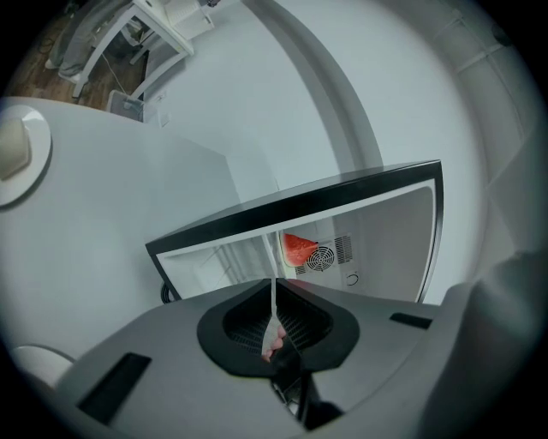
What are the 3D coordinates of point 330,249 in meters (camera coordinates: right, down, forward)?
(0.165, 0.090, 0.340)

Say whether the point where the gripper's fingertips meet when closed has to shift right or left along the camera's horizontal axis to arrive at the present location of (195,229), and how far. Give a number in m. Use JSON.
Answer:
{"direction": "left", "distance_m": 0.100}

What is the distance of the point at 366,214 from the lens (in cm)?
27.7

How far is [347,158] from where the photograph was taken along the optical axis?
1.916ft

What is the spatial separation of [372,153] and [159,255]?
797 millimetres

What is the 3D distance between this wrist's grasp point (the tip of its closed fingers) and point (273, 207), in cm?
6.4

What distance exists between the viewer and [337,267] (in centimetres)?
35.5

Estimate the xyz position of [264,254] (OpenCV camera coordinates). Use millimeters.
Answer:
(-24, 109, 371)

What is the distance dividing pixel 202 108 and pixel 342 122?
832 millimetres

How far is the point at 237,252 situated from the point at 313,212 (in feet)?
1.026

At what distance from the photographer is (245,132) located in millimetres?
621

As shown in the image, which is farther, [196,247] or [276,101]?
[276,101]

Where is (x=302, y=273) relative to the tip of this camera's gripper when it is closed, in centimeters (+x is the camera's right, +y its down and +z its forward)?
(8.6, 12.2, 26.4)

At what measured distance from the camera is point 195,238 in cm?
14.4

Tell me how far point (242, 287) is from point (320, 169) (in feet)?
2.178

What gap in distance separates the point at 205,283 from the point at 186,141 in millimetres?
462

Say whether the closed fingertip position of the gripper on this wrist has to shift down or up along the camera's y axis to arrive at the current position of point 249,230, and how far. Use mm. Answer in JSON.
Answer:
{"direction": "up", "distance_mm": 40}

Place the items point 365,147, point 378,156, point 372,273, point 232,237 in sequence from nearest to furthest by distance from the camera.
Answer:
point 232,237, point 372,273, point 378,156, point 365,147

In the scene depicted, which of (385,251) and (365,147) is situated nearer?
(385,251)

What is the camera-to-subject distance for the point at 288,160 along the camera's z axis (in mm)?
629

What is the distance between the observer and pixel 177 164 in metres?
0.322

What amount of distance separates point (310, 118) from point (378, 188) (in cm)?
67.2

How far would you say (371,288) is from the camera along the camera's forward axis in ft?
0.997

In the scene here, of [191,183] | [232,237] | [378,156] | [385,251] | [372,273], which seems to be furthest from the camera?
[378,156]

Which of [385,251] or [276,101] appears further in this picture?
[276,101]

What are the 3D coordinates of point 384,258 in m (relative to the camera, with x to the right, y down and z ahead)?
(0.254, 0.094, 0.234)

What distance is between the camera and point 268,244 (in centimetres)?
17.5
